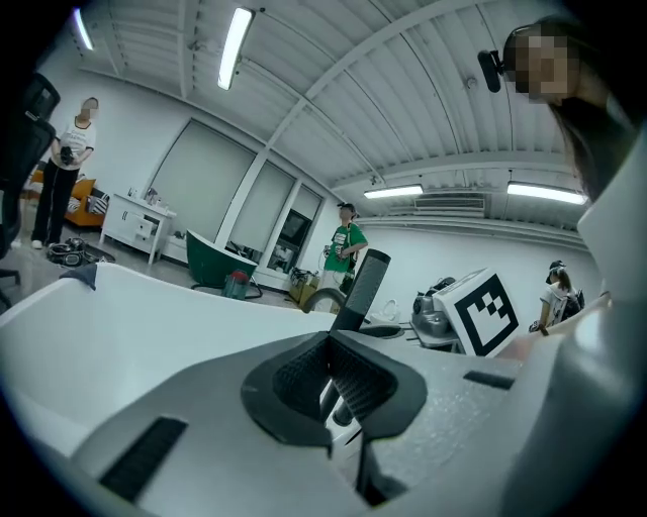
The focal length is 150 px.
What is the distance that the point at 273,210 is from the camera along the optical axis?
3.195m

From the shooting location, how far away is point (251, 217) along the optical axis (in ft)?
9.679

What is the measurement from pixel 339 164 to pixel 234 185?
7.072 feet

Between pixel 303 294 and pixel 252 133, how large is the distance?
333.0 cm

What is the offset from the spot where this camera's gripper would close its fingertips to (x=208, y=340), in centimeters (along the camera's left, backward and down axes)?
(45.7, -35.3, 27.1)

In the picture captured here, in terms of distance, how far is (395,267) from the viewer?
135.76 inches

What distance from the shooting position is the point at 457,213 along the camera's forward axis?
2.230m

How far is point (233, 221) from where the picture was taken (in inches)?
104.60

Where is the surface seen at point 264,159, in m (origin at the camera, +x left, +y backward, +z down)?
(1.265, -2.745, -2.067)

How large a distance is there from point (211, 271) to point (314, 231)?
2.426m

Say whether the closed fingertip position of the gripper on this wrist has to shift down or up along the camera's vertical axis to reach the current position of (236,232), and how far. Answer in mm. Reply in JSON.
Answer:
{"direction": "up", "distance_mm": 556}

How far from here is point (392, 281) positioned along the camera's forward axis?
11.163 ft

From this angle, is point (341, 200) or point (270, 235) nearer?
point (270, 235)

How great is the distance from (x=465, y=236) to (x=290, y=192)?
3.898m

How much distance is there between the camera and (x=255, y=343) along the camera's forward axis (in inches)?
22.92

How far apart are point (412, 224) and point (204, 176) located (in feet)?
15.030

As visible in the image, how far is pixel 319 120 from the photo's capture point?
1865mm

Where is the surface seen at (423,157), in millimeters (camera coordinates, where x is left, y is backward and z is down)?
(-1489, -1825, -1526)

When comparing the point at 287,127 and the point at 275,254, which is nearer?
the point at 287,127

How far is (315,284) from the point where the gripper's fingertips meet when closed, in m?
2.917

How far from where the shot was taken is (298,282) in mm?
3197

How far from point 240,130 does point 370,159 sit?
103.24 inches

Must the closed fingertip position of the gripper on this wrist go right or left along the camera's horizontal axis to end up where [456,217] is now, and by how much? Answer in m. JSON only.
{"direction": "right", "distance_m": 2.472}

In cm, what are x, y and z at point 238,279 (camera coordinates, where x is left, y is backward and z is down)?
(112.1, -180.7, 28.4)
